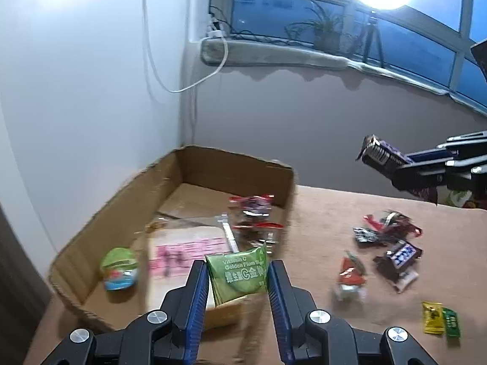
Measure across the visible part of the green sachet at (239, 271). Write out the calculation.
True span ≈ 2.2 cm
Edges: (235, 252), (244, 295)
Span in pixels = √((244 − 235)² + (295 − 252)²) = 44 px
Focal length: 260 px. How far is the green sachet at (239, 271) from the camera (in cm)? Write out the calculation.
Distance = focal length × true span / span in pixels = 260 × 2.2 / 44 = 13.0 cm
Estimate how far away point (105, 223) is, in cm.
25.5
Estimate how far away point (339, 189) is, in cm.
92.4
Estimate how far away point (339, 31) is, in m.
1.101
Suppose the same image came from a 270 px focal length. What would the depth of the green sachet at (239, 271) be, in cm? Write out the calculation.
Distance = focal length × true span / span in pixels = 270 × 2.2 / 44 = 13.5 cm
